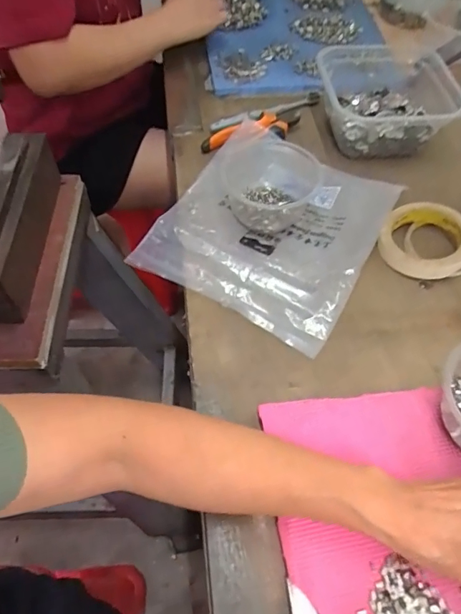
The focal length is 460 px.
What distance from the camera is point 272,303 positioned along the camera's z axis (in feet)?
1.635

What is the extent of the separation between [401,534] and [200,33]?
738mm

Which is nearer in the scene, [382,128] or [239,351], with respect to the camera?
[239,351]

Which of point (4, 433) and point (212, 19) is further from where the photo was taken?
point (212, 19)

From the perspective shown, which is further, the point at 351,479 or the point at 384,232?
the point at 384,232

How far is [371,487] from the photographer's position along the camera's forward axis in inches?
13.03

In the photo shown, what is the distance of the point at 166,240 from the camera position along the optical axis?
53.6 cm

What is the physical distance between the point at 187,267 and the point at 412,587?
1.193 feet

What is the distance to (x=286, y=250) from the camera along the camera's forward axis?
53.8 cm

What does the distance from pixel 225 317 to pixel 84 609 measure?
354mm

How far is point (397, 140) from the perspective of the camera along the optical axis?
23.72 inches

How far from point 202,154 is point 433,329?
0.371 metres

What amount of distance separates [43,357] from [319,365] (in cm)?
30.0

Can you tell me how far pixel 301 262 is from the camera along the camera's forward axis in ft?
1.726

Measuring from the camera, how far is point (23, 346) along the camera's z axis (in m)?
0.497

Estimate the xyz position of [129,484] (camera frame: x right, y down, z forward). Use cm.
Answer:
(-7.7, 13.4, 34.5)

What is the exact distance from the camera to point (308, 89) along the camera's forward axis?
0.699 metres

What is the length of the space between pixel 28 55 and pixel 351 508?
654mm

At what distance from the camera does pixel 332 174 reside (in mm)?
591

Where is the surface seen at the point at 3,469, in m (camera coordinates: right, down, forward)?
(-0.128, 0.092, 0.256)

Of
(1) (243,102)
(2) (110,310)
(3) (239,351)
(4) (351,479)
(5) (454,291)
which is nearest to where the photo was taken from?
(4) (351,479)

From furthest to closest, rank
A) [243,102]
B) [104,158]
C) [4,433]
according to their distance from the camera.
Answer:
[104,158] → [243,102] → [4,433]

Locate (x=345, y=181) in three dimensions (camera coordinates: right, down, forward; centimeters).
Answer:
(14.6, -15.9, 58.7)
